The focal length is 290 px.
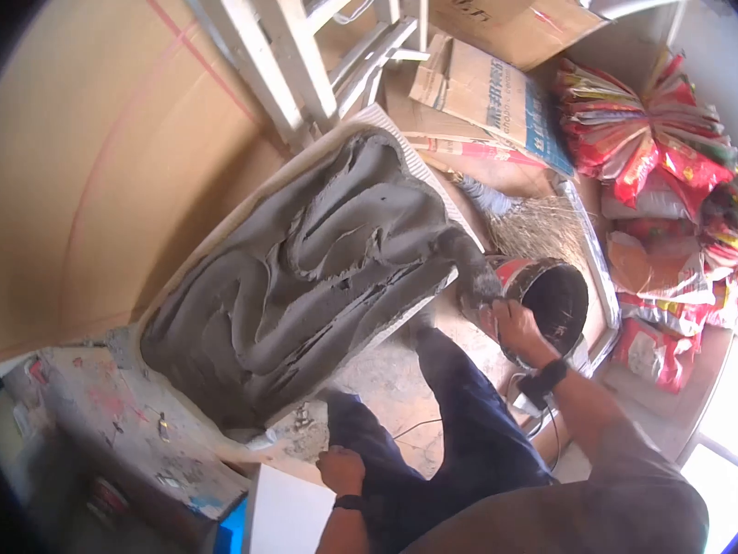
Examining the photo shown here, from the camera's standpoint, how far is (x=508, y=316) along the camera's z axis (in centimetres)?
45.5

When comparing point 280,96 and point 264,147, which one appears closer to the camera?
point 280,96

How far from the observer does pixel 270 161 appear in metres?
0.719

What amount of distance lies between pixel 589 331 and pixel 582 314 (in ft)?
2.091

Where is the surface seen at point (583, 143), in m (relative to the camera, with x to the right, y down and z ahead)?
(0.742, -0.469, 0.701)

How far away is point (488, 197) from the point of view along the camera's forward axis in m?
0.832

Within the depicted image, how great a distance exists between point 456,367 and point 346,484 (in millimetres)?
385

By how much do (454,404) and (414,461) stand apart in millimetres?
640

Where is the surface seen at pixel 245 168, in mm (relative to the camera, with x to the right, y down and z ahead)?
(-310, -267, 625)

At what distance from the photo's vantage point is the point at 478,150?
2.742ft

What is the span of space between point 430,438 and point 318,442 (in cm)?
47.5

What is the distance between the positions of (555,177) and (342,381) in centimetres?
113.2

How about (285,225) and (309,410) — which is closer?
(285,225)

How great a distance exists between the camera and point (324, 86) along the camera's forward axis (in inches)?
16.32

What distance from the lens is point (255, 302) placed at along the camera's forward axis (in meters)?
0.510

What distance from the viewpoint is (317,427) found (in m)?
0.940

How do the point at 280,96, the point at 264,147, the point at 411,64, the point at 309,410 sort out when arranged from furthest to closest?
the point at 309,410, the point at 411,64, the point at 264,147, the point at 280,96

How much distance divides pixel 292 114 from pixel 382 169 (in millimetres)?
216

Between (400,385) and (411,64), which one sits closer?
(411,64)

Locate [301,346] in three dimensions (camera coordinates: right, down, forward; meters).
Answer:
(-0.134, 0.138, 0.542)

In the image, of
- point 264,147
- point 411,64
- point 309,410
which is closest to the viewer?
point 264,147

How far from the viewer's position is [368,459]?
55.0cm

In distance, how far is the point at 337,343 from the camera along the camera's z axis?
556 mm
